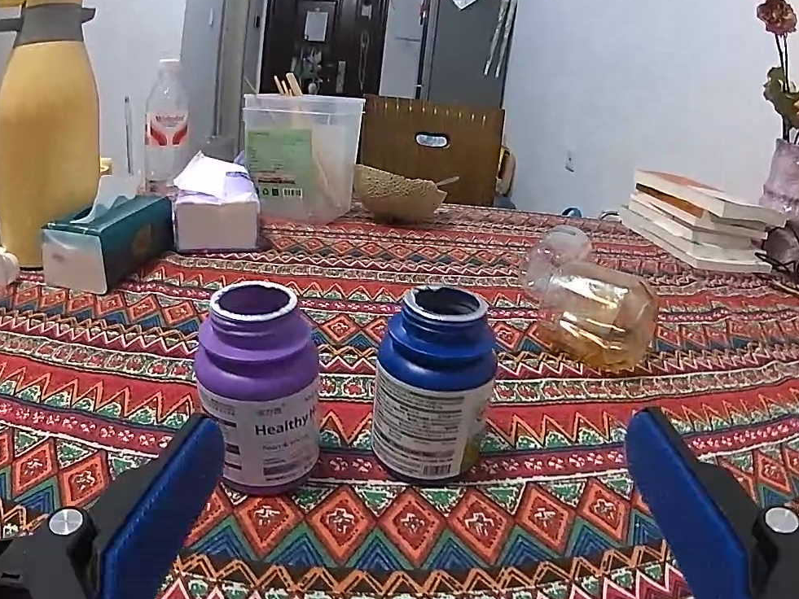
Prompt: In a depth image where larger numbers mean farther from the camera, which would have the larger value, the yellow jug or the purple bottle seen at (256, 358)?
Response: the yellow jug

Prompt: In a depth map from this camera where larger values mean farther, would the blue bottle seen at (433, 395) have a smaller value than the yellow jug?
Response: yes

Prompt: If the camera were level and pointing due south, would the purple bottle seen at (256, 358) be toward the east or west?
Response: east

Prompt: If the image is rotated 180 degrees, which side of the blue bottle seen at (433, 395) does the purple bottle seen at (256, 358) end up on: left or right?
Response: right

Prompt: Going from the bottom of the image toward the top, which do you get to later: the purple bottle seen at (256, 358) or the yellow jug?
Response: the yellow jug

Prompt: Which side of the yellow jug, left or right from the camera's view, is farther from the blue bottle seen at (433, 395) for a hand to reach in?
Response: left

